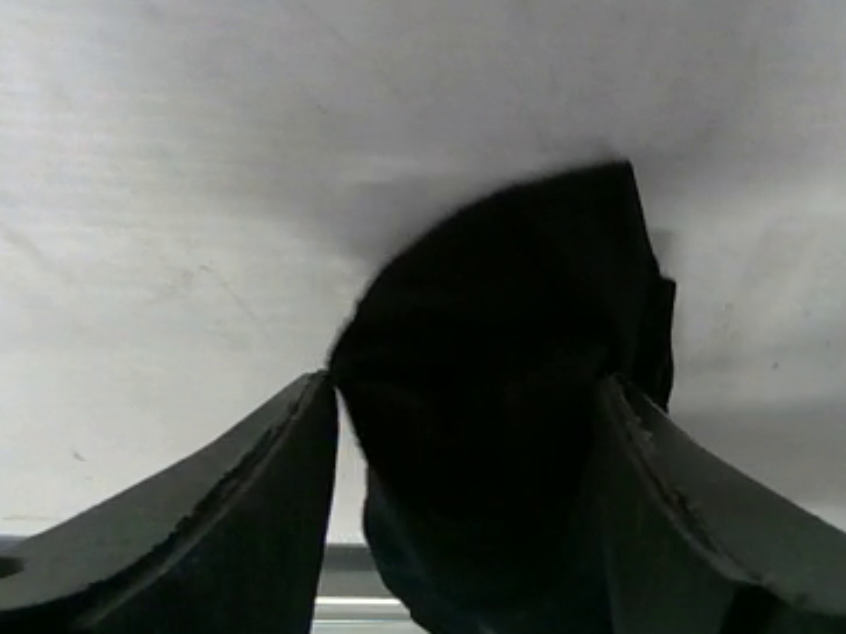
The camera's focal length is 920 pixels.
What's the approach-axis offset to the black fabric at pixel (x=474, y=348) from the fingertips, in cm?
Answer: 0.7 cm.
